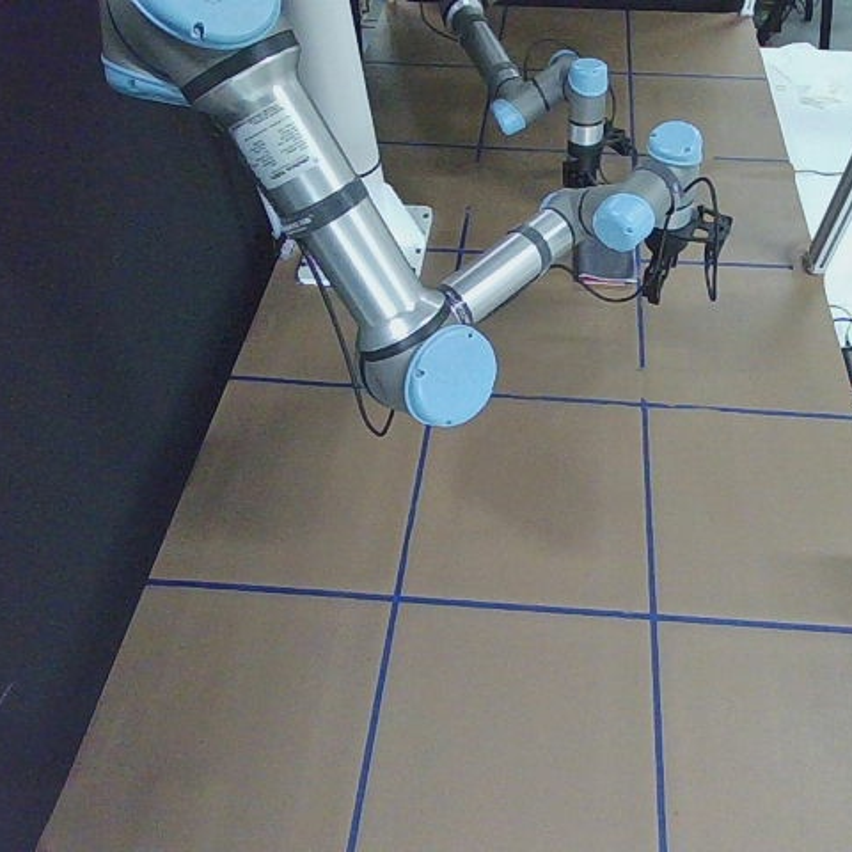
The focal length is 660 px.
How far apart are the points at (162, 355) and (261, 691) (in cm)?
62.5
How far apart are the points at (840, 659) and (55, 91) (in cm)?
133.0
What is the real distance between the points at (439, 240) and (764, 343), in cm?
75.0
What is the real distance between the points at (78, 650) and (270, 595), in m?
0.320
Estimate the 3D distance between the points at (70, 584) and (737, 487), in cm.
107.8
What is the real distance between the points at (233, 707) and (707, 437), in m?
0.879
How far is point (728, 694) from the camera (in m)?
0.945
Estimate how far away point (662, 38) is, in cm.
206.2
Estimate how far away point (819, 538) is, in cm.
108.3
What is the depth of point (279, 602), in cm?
101.8
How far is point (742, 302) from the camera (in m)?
1.394
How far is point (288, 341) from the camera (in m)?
1.325
